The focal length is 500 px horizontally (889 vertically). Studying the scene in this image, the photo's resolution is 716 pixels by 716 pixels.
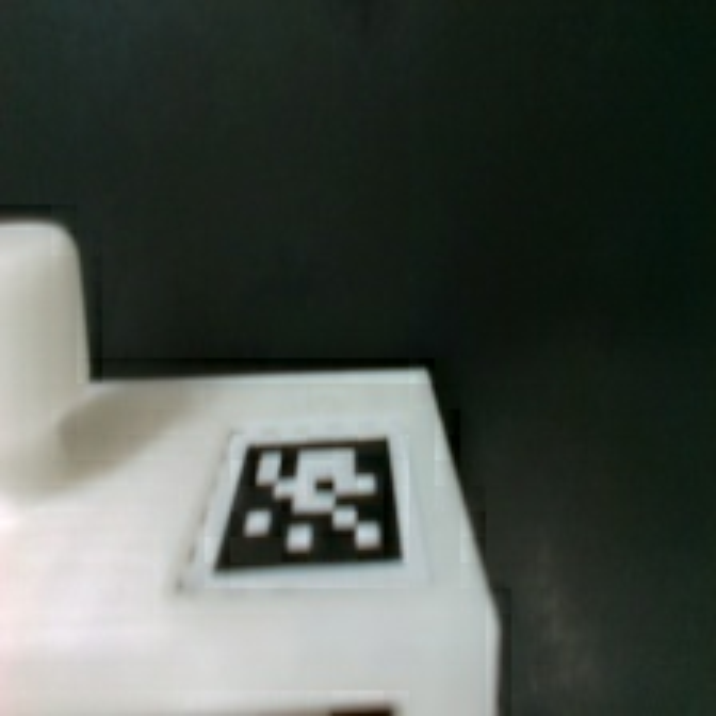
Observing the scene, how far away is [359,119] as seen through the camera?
0.088 metres

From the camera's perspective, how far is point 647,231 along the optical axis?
91 millimetres

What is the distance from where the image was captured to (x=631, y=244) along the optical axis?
91 millimetres

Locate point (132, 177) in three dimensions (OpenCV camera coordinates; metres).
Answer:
(-0.041, -0.017, 0.090)

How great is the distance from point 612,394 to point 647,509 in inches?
0.62

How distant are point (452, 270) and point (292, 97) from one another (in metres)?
0.033

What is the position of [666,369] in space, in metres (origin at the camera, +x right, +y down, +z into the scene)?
(0.057, 0.002, 0.095)

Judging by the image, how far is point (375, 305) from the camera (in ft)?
0.305

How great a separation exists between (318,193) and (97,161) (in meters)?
0.039

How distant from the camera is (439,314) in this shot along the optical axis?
0.093 metres

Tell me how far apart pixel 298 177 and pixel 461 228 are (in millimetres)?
30

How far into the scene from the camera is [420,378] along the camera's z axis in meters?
0.090

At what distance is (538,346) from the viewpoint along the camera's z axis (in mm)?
94

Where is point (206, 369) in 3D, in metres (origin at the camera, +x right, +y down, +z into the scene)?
(-0.030, 0.002, 0.095)

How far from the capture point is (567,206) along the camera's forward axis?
90 mm

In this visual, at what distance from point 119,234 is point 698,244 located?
104 mm

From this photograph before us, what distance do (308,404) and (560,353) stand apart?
4.8 centimetres

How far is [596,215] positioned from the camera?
91 millimetres
